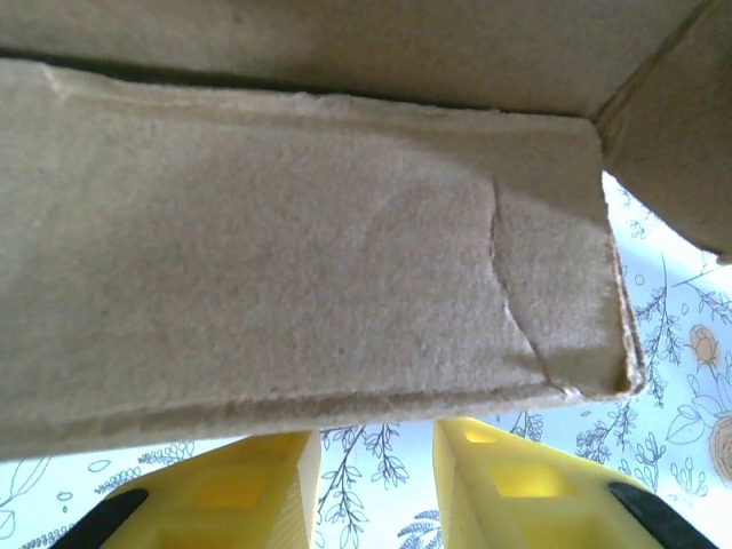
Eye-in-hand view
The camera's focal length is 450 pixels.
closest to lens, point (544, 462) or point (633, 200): point (544, 462)
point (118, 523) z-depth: 5.7 cm
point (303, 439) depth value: 8.0 cm
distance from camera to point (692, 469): 21.3 cm
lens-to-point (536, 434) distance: 20.0 cm
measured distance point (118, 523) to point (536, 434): 18.3 cm
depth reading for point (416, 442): 18.7 cm
